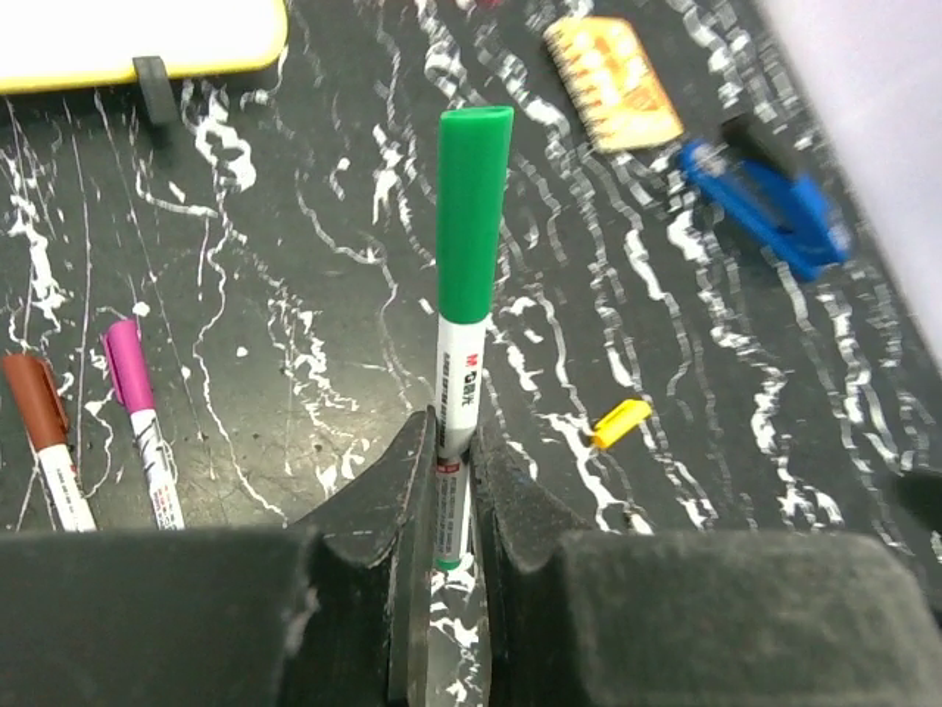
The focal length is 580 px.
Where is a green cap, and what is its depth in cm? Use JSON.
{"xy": [473, 133], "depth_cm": 9.5}
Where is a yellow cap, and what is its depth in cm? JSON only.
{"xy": [629, 413], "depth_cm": 35.1}
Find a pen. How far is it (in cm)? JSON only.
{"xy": [27, 374], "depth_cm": 23.4}
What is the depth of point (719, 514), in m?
0.369
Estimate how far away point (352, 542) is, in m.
0.071
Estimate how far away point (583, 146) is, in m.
0.411
